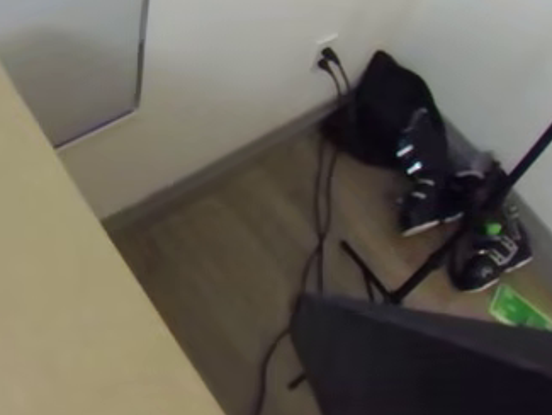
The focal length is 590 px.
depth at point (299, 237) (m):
1.6
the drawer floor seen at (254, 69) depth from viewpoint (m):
no drawer floor in this image
